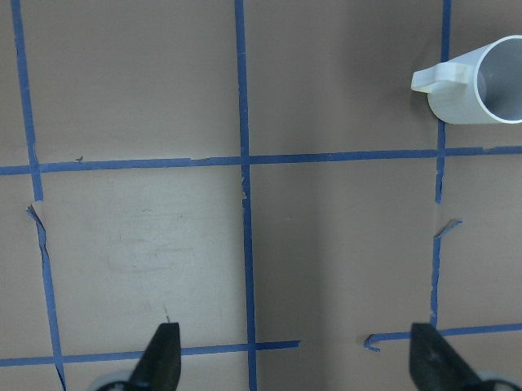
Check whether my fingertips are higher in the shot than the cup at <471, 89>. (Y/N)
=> N
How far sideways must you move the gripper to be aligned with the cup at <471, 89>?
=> right: 18.6 centimetres
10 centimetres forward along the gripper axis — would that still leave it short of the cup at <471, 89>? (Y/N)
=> Y
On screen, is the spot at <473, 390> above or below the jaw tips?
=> below
